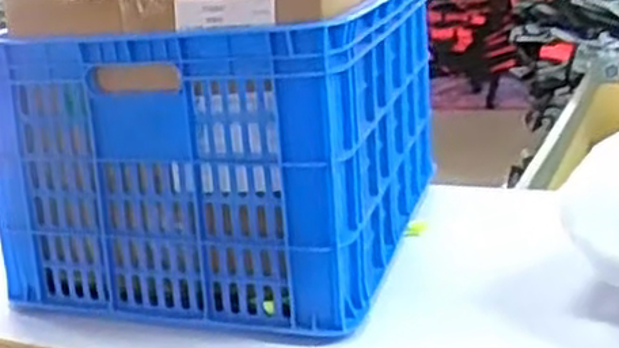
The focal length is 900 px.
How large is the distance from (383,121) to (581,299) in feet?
0.883

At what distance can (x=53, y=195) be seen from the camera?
37.01 inches

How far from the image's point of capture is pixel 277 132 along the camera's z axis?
0.848 metres

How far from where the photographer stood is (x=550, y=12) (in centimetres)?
238.6

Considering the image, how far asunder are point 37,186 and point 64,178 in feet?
0.110

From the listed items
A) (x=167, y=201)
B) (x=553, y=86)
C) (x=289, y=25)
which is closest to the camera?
(x=289, y=25)

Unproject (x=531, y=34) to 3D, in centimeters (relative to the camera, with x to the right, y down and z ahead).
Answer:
(56.2, -36.4, 244.2)

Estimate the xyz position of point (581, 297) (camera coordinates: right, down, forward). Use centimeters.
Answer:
(26.5, 12.0, 96.6)

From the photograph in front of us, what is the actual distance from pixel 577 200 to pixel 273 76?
1.036 ft

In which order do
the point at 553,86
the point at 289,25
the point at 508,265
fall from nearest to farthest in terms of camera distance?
1. the point at 289,25
2. the point at 508,265
3. the point at 553,86

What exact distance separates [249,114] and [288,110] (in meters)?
0.039

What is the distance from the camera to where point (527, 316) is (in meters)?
1.004

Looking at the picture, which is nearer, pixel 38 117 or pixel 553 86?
pixel 38 117

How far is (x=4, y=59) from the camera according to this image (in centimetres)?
89.3

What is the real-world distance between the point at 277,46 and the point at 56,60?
236 mm

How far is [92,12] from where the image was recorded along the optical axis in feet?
2.859

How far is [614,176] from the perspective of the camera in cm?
88.6

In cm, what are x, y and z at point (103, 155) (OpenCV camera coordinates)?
(-21.3, -1.9, 91.3)

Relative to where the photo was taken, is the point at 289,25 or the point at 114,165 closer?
the point at 289,25

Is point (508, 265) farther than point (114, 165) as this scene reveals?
Yes

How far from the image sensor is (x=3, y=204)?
95.1 centimetres

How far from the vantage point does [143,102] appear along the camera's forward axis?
2.883 ft

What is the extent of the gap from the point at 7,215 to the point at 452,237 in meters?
0.513
